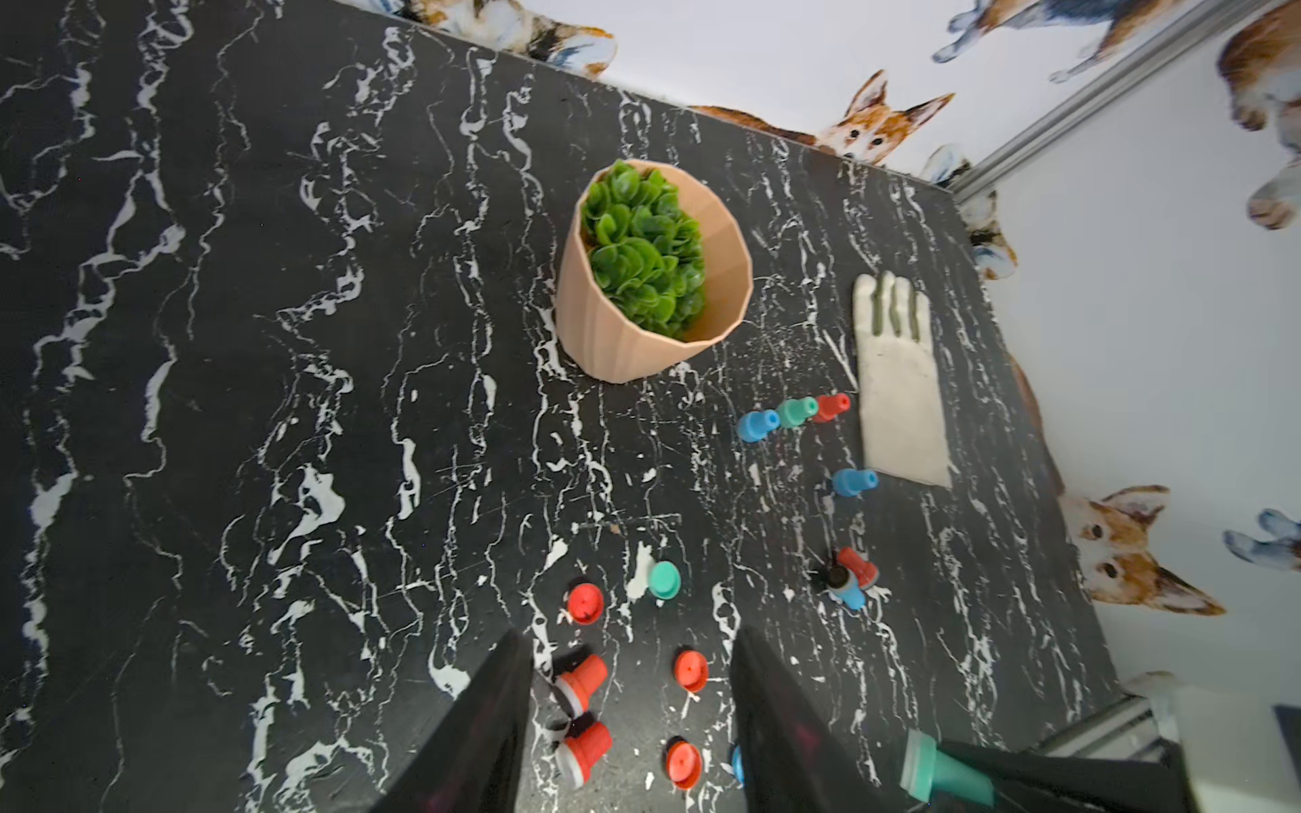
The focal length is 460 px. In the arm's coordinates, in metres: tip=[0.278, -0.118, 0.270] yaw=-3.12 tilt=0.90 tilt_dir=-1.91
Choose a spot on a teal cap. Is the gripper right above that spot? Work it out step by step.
Teal cap: at (666, 580)
Going straight down, the gripper lands at: (484, 601)
Error right in the image ≈ 0.138 m
Error up in the image ≈ 0.012 m
Image right, in the arm's axes = (cos(yaw), sin(yaw)) = (cos(-3.12), sin(-3.12)) = (-1.000, -0.022)
Image up, in the arm's axes = (-sin(yaw), cos(yaw)) = (0.022, -1.000)
Move = error right × image right + error up × image up = 0.138 × (-1.000, -0.022) + 0.012 × (0.022, -1.000) = (-0.138, -0.015) m
New position = tip + move = (0.278, -0.118) + (-0.138, -0.015) = (0.140, -0.133) m
Length of the move = √((-0.138)² + (-0.015)²) = 0.139 m
Lined up (within 0.02 m)? 0.139 ≥ 0.02, so no
